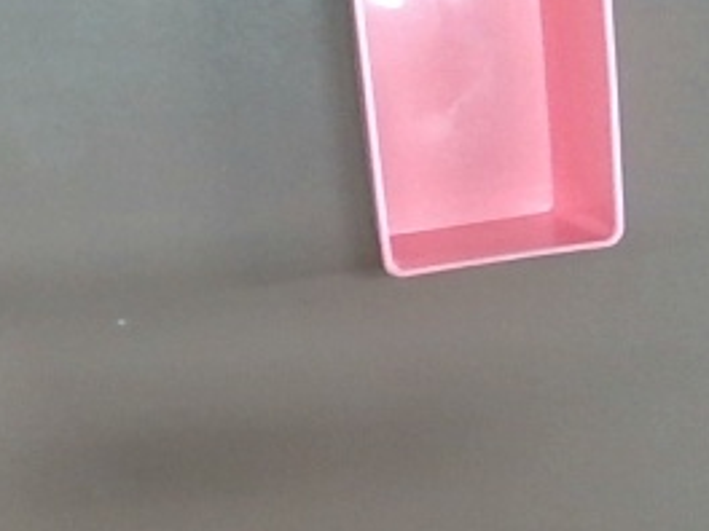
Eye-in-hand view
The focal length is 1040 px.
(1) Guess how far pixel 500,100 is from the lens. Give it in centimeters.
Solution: 55.2
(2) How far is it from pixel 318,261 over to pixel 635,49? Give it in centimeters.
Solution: 18.9
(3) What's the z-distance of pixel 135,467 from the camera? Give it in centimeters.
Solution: 55.6
